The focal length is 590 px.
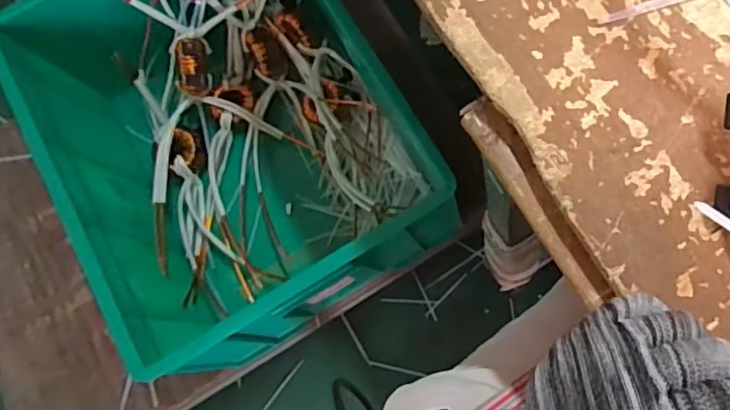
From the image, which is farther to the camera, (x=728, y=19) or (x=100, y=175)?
(x=100, y=175)

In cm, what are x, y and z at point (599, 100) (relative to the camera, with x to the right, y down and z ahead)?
(12.8, -5.7, 30.2)

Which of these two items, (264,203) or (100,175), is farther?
(264,203)

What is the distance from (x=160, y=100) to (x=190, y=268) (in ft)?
0.87

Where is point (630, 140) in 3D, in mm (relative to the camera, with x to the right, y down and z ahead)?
(142, -35, 293)

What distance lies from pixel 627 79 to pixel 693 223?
87 mm

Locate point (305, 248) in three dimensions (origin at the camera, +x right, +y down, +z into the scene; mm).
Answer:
(-81, 65, 910)

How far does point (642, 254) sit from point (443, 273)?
0.74 meters

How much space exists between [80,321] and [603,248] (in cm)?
91.3

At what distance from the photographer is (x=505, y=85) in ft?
1.03

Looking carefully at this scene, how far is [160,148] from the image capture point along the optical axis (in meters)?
0.97

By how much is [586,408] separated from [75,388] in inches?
37.62

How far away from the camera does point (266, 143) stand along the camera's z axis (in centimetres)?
97.8

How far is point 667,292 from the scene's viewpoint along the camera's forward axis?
10.69 inches

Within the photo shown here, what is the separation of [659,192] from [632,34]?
0.09m

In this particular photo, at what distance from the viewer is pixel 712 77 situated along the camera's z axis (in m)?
0.29

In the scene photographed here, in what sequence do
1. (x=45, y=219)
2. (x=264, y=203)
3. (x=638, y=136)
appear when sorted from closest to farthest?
(x=638, y=136), (x=264, y=203), (x=45, y=219)

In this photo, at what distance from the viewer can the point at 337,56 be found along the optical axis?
0.99 meters

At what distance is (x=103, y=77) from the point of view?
1040mm

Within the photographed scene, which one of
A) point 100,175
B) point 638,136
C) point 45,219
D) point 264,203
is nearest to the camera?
point 638,136

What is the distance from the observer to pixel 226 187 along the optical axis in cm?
97.2

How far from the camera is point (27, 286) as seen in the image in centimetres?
104.4

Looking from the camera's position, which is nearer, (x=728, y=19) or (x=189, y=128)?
(x=728, y=19)
